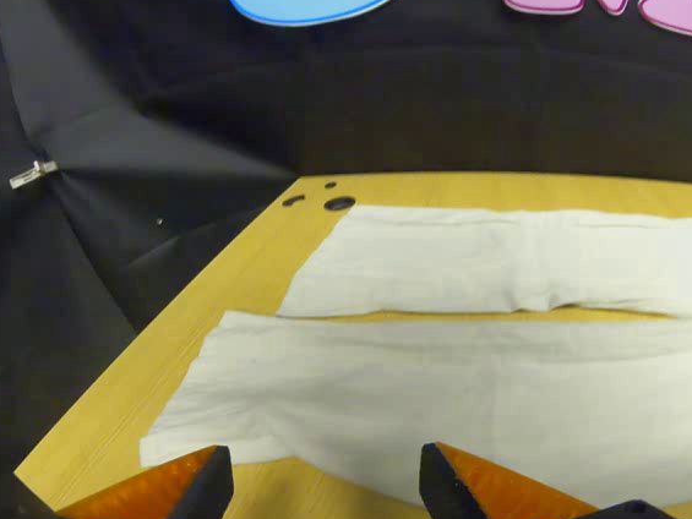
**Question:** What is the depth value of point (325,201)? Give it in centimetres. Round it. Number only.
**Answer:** 69

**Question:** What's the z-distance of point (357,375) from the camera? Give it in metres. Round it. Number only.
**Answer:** 0.33

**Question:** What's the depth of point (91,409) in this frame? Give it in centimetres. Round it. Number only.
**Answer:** 32

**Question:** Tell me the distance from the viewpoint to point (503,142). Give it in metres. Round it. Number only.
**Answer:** 0.59

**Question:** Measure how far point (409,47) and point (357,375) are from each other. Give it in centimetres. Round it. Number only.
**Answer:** 50

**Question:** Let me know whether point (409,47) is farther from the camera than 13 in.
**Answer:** Yes

